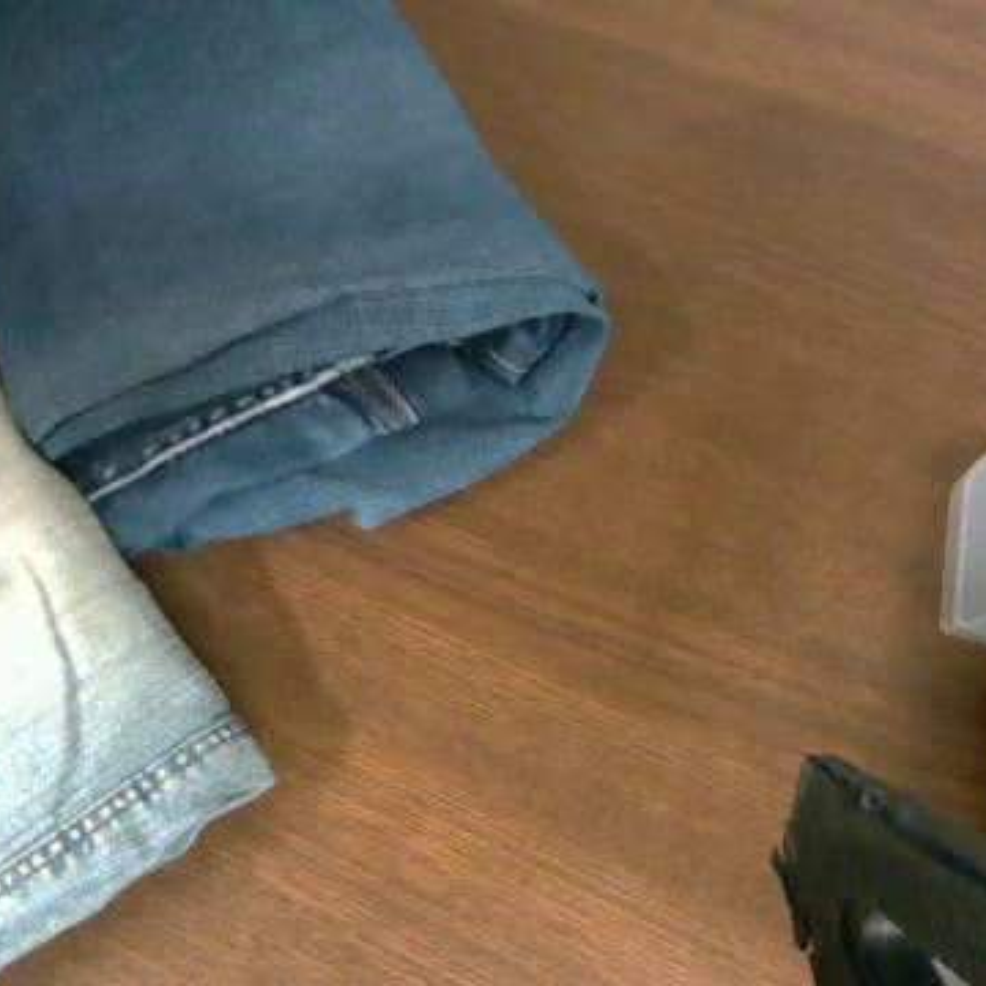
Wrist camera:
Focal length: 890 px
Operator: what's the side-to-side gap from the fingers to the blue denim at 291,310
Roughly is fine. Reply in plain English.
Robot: That's 2 centimetres to the left.
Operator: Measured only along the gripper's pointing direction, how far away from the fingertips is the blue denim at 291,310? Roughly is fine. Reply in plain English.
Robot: It's 20 centimetres.
